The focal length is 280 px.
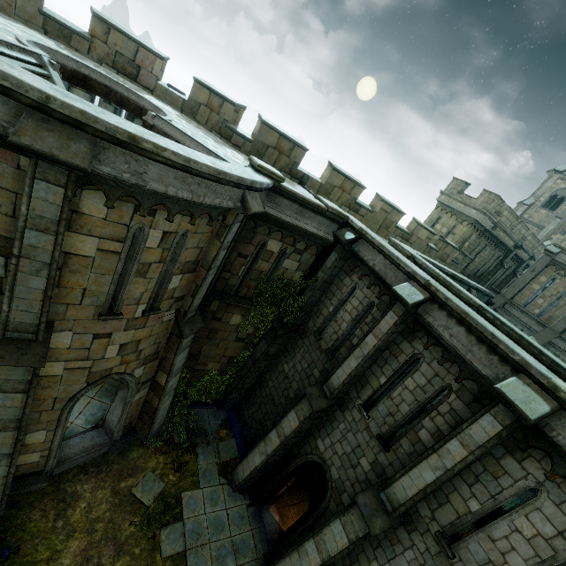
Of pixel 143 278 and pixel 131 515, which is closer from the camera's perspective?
pixel 143 278

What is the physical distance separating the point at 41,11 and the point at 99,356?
1099 cm

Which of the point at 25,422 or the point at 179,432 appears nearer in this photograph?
the point at 25,422

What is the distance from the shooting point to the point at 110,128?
424 centimetres

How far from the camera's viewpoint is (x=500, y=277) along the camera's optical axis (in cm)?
2791

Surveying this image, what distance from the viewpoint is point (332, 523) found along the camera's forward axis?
768 cm

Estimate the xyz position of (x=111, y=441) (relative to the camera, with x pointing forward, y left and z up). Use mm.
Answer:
(9930, 6004, -5570)

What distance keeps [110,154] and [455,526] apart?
10046 millimetres

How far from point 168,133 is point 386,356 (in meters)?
8.70

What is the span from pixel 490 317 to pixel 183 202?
9690mm

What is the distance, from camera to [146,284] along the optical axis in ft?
22.4

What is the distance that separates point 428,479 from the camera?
643 centimetres

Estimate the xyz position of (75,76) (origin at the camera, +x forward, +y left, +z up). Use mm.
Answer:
(8391, 6149, 6123)

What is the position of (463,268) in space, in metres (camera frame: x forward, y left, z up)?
(24.34, -15.56, 1.26)

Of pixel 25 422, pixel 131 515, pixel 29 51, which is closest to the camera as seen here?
pixel 29 51

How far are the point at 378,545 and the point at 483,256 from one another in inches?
962

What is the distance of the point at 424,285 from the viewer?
7.63 metres

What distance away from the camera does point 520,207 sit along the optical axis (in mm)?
38031

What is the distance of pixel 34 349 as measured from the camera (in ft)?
19.3

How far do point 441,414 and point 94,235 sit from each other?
873 centimetres

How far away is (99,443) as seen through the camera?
977cm

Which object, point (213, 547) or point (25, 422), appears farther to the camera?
point (213, 547)

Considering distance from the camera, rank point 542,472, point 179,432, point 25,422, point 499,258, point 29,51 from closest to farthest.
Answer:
point 542,472 → point 29,51 → point 25,422 → point 179,432 → point 499,258
